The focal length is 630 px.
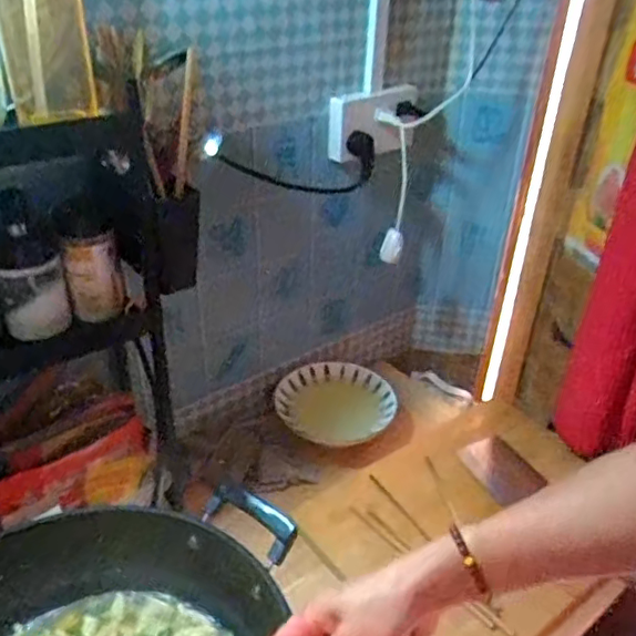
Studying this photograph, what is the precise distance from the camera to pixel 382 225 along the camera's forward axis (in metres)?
1.102

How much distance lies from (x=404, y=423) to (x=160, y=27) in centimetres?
70.3

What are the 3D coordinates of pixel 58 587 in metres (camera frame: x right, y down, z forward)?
(-0.271, 0.281, 0.656)

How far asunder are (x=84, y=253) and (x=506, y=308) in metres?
0.886

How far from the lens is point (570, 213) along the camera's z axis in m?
1.096

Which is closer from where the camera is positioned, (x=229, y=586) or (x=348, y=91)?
(x=229, y=586)

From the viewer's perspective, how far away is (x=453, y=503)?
91.7cm

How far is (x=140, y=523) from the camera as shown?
64.9 cm

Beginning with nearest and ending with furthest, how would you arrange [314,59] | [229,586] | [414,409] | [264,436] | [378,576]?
1. [378,576]
2. [229,586]
3. [314,59]
4. [264,436]
5. [414,409]

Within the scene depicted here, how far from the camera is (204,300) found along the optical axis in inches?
41.05

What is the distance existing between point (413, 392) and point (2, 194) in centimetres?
82.2

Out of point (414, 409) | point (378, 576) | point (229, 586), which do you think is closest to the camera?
point (378, 576)

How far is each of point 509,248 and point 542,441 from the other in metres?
0.396

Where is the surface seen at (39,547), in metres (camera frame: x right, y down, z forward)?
(-0.286, 0.236, 0.648)

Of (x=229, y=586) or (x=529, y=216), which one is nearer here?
(x=229, y=586)

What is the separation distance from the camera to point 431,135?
40.76 inches

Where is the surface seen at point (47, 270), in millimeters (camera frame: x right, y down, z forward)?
(-280, -49, 653)

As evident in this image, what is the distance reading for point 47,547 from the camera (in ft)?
2.130

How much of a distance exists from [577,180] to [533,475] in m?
0.487

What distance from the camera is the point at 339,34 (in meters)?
0.933

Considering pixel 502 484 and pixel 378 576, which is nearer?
pixel 378 576

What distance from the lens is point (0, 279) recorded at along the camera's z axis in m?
0.638

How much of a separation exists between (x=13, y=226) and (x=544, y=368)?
105.7 cm
